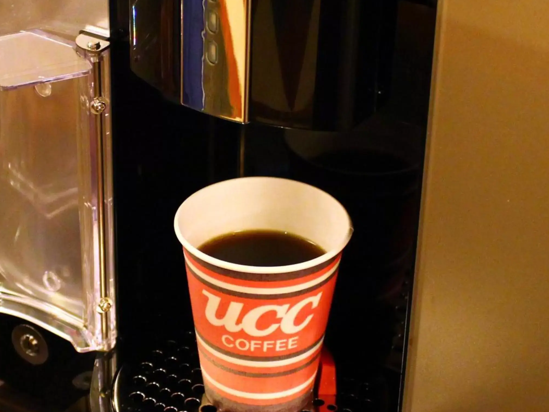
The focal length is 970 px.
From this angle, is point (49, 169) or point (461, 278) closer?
point (461, 278)

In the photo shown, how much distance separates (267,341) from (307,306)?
0.09ft

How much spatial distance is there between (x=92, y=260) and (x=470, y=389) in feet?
0.73

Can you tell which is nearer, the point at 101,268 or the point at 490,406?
the point at 490,406

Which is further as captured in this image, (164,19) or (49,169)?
(49,169)

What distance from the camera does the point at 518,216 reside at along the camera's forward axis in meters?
0.42

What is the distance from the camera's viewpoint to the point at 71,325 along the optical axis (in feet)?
1.84

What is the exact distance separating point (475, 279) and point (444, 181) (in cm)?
5

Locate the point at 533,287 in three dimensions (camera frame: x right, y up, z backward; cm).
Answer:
(11, -4, -43)

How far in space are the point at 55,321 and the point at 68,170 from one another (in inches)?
3.7

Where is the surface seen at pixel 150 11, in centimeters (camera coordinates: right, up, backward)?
(-6, 9, -43)

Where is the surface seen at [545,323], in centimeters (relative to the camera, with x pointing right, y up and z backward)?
(12, -5, -43)

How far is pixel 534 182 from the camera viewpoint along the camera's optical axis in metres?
0.41

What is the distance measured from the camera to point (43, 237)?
0.57 meters

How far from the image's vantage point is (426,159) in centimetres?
43

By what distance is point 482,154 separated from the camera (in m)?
0.42

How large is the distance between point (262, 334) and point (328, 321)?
88mm

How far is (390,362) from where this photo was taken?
55 centimetres

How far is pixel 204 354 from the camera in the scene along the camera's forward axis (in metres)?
0.51

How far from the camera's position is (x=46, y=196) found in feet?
1.82

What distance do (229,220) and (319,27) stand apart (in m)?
0.17
